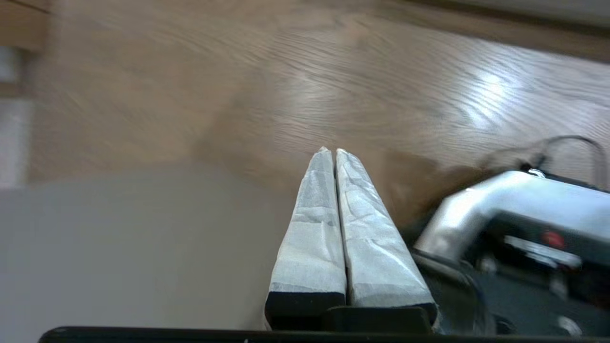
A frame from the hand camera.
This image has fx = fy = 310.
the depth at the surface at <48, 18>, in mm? 1260 millimetres
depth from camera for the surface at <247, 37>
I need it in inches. 40.9 inches
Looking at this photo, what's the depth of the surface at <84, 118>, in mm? 1283 millimetres
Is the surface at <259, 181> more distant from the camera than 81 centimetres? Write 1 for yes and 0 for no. 1
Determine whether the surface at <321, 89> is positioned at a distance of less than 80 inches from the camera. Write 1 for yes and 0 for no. 1
